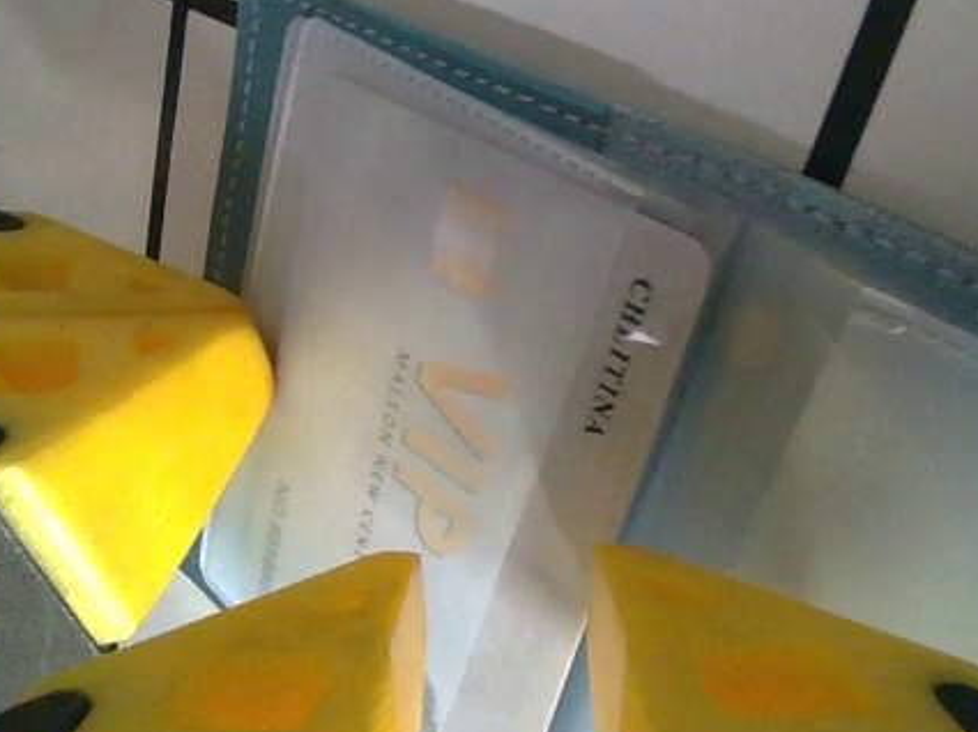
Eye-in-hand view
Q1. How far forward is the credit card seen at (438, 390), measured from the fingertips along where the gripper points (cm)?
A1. 2 cm

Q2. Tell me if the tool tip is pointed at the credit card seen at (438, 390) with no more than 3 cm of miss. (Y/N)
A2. Y

